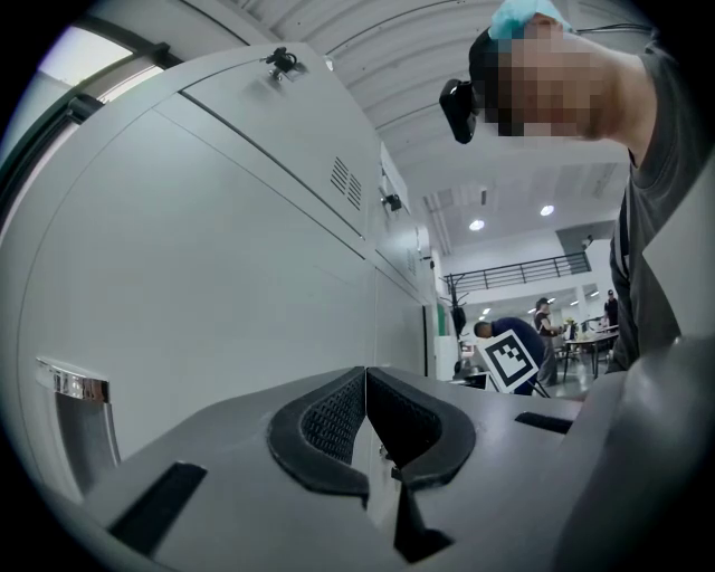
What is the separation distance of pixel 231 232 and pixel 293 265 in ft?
0.17

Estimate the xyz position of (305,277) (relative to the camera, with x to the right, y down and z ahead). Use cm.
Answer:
(-4.7, -0.7, 13.8)

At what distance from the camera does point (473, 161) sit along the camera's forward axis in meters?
1.18

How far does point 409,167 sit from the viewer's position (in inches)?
58.41

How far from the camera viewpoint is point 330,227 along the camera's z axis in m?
0.18

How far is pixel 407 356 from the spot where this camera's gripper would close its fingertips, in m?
0.24

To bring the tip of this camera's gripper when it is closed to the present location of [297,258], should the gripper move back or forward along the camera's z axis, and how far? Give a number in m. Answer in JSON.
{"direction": "forward", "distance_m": 0.024}

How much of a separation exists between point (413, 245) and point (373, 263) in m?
0.31

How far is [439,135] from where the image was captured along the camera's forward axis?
3.666ft

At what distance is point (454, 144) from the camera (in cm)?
116.4

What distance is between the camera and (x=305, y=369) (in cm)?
12.1

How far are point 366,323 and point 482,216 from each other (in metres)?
6.01

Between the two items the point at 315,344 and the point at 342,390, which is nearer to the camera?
the point at 342,390

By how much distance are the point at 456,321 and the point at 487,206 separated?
445.1 cm

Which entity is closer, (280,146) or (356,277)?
(280,146)

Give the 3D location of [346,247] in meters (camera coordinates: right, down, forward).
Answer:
(-0.018, -0.045, 0.197)

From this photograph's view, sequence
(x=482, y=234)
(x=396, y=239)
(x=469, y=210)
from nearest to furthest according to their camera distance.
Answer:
(x=396, y=239) < (x=469, y=210) < (x=482, y=234)

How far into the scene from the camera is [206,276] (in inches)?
2.91

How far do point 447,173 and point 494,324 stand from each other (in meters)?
1.54

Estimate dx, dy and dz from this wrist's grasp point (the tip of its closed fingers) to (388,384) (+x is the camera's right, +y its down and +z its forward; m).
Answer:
(0.006, 0.001, -0.026)

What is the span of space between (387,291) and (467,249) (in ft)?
22.35

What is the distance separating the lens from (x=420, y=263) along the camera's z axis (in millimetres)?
560

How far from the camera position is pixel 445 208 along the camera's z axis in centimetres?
441.5

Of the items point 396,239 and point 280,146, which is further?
point 396,239

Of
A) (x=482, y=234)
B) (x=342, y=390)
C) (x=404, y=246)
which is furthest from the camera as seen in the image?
(x=482, y=234)

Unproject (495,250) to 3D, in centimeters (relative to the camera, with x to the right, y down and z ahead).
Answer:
(475.7, -124.1, 507.7)

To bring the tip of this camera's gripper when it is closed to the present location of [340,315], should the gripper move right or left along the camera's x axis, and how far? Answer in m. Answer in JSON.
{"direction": "left", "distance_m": 0.030}
